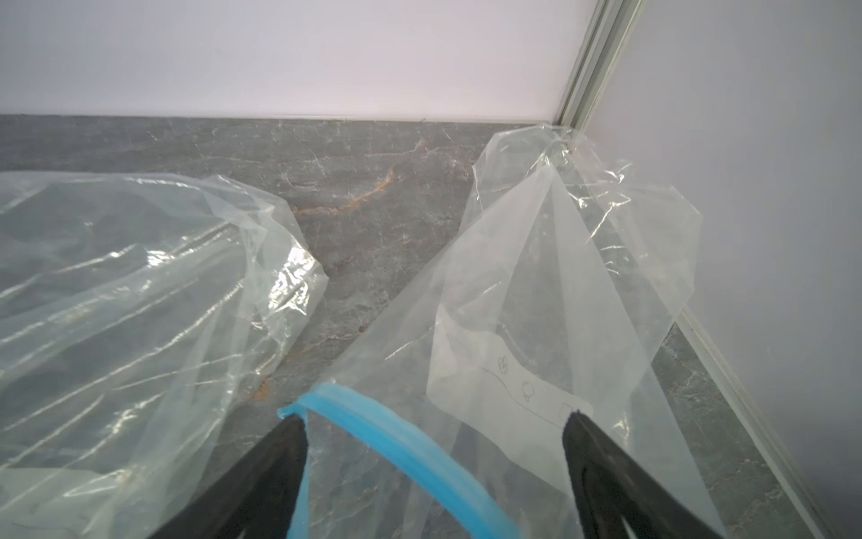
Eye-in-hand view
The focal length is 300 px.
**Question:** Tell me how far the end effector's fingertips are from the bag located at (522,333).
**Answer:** About 14.5 centimetres.

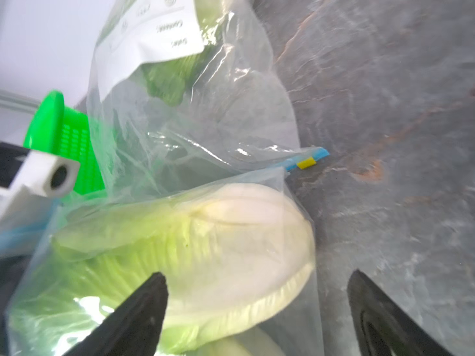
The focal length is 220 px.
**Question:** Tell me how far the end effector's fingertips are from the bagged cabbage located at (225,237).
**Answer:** About 4.1 centimetres.

